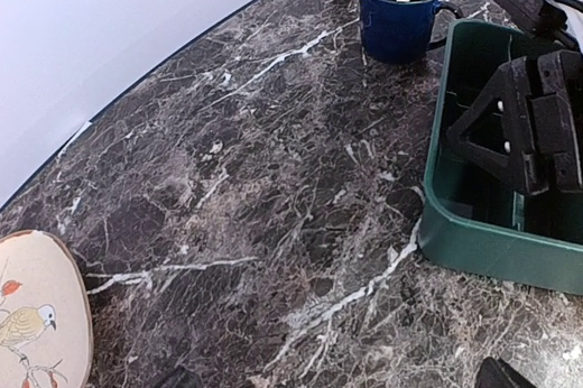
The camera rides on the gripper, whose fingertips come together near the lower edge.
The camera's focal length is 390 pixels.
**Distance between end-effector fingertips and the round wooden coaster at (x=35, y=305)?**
approx. 31.1 centimeters

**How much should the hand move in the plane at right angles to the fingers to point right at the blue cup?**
right: 6.9 centimeters, up: 7.8 centimeters

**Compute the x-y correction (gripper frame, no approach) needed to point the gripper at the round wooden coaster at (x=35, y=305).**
left: 25.9 centimeters, down: 11.5 centimeters

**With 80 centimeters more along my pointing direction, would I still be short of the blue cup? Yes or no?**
no

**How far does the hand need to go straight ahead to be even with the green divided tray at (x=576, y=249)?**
approx. 10.3 centimeters

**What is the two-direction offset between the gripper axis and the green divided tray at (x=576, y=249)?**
right: 14.5 centimeters, down: 3.2 centimeters

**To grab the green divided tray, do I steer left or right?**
right

